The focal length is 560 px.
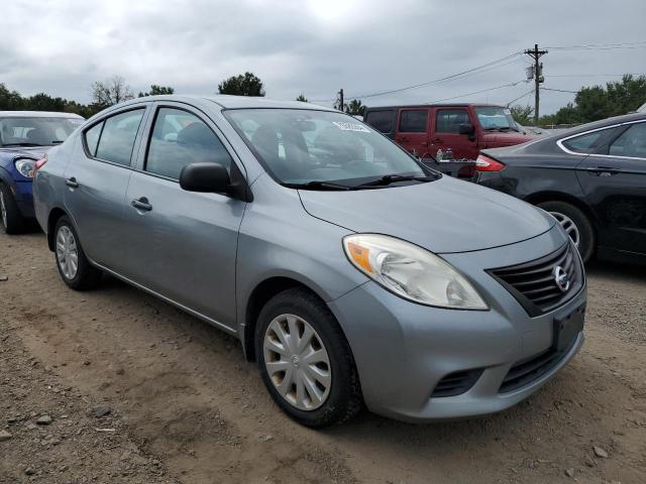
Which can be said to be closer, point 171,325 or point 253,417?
point 253,417

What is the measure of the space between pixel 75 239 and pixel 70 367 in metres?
1.42

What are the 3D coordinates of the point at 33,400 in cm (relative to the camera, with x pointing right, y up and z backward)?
(-153, -84, -295)

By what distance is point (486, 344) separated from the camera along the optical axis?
2242 millimetres

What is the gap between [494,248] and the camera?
8.10 feet

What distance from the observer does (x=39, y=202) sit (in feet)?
16.0

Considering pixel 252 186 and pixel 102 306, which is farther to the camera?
pixel 102 306

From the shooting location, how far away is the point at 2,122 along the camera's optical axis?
25.5ft

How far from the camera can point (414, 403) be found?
2.28 metres

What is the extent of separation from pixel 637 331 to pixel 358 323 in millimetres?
2528

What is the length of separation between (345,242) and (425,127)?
9.26 metres

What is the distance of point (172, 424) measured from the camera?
2.74 meters

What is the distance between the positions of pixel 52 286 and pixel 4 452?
2.58m

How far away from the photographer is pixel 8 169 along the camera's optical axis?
6801mm

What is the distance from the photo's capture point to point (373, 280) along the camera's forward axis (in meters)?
2.29

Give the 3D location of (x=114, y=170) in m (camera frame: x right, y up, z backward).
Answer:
(-1.46, 0.50, -3.90)

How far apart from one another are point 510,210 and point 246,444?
1.80m

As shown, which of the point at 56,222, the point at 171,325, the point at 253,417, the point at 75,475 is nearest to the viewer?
the point at 75,475

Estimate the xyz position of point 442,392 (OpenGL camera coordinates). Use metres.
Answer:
(0.49, -0.62, -2.29)

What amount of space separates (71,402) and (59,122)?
21.3ft

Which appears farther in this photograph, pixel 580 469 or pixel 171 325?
pixel 171 325

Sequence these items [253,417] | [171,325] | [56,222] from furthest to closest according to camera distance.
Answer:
[56,222]
[171,325]
[253,417]

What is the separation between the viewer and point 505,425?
8.96 feet
